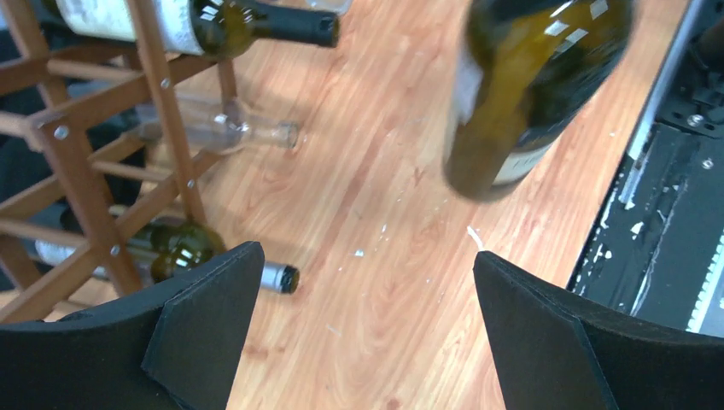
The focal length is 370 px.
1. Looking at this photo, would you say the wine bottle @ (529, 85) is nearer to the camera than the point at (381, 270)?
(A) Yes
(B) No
(A) Yes
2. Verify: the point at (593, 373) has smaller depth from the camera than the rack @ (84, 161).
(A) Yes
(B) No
(A) Yes
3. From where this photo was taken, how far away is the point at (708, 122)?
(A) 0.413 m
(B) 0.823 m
(A) 0.413 m
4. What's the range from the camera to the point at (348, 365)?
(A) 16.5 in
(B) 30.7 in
(A) 16.5 in
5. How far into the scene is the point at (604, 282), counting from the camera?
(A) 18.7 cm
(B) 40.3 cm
(B) 40.3 cm
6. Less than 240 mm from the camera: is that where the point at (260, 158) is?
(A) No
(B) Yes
(A) No
